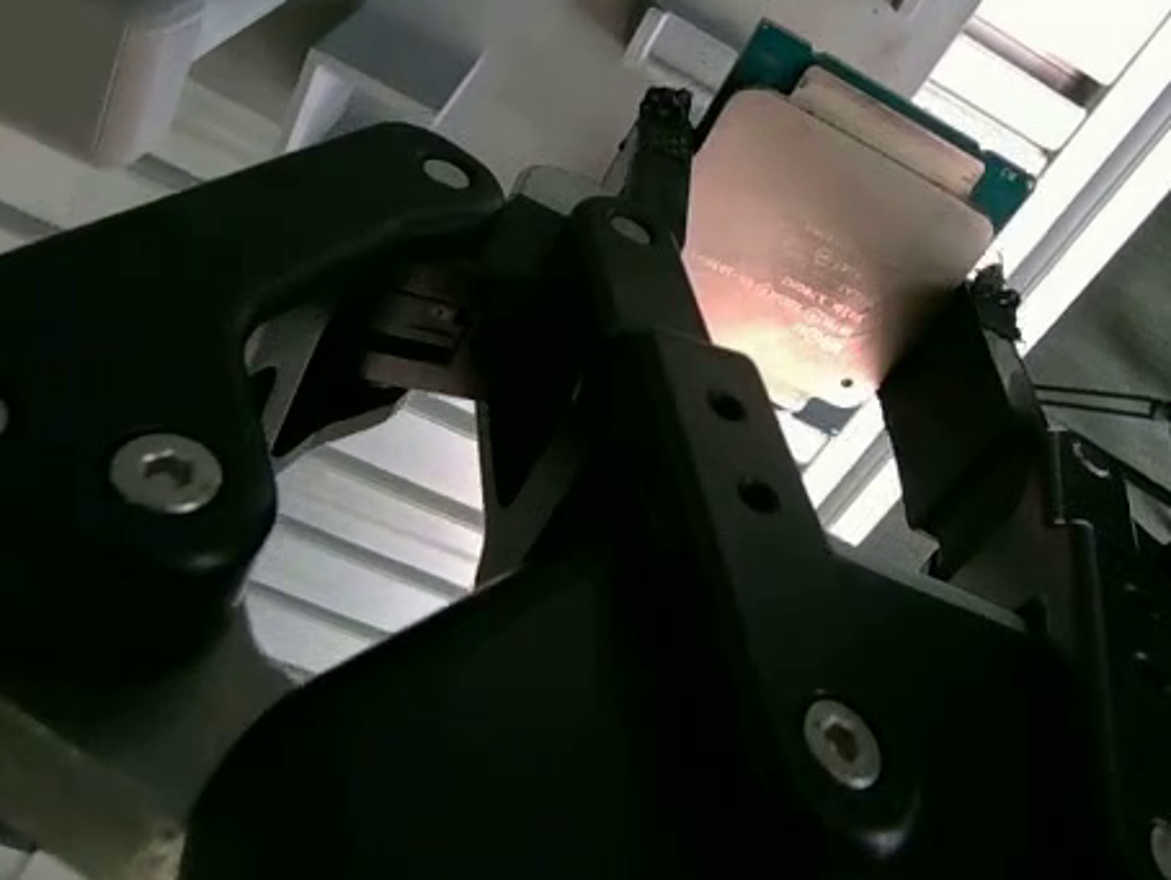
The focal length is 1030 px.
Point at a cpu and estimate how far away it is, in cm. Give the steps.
Position in the image: (816, 282)
Edge pixels: (691, 162), (934, 308)
Apparent size = √((934 − 691)² + (308 − 162)²) = 283 px
True size ≈ 4.2 cm
Depth = focal length × true size / apparent size = 1030 × 4.2 / 283 = 15.3 cm
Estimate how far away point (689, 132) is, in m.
0.144
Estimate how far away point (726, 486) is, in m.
0.077
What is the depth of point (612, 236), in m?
0.107
